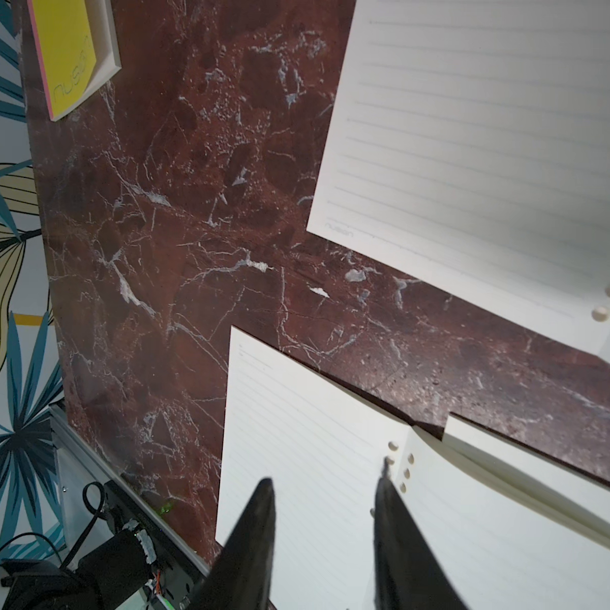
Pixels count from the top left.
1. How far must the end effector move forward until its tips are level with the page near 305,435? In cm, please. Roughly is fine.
~11cm
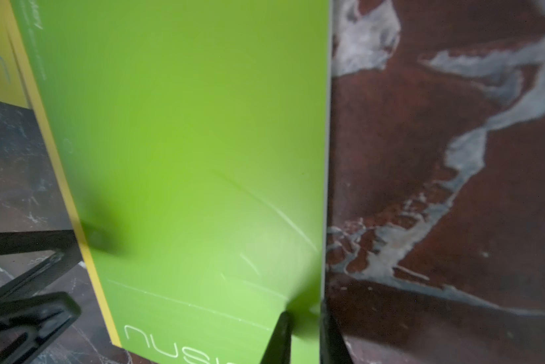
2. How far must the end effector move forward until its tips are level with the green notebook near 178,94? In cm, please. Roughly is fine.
~3cm
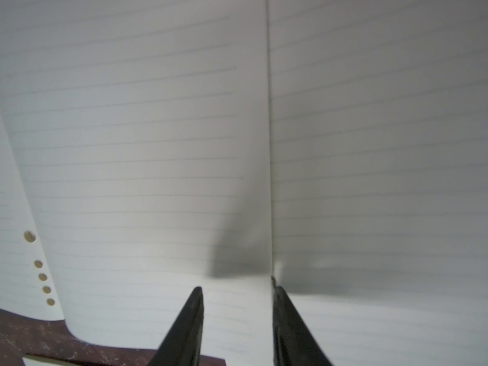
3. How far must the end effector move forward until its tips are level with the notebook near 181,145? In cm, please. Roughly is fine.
~3cm
